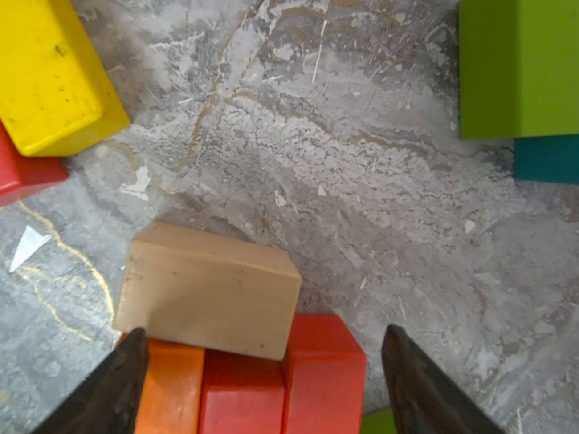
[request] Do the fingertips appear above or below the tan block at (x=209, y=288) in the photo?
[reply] Below.
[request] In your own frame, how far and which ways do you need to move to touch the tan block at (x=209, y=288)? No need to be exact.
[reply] Left 2 cm, up 1 cm, forward 2 cm.
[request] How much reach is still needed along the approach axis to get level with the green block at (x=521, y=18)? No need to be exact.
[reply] About 6 cm.
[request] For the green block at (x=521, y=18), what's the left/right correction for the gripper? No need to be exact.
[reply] Right 9 cm.
